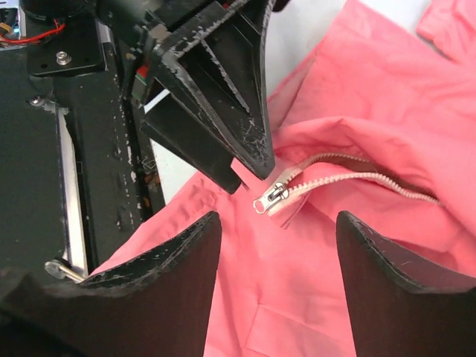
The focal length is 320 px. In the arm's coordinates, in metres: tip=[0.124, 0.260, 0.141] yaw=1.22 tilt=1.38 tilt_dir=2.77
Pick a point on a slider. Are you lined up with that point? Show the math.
Slider: at (269, 199)
Going straight down, the gripper lands at: (260, 273)
Error right in the image ≈ 0.001 m
Error up in the image ≈ 0.033 m
Image right, in the arm's axes = (cos(yaw), sin(yaw)) = (cos(1.22), sin(1.22)) = (0.344, 0.939)
Image up, in the arm's axes = (-sin(yaw), cos(yaw)) = (-0.939, 0.344)
Move = error right · image right + error up · image up = 0.001 · (0.344, 0.939) + 0.033 · (-0.939, 0.344) = (-0.031, 0.012) m
New position = tip + move = (0.124, 0.260) + (-0.031, 0.012) = (0.093, 0.272) m
Distance to move = √((-0.031)² + 0.012²) = 0.033 m
Lined up (within 0.02 m)? 0.033 ≥ 0.02, so no
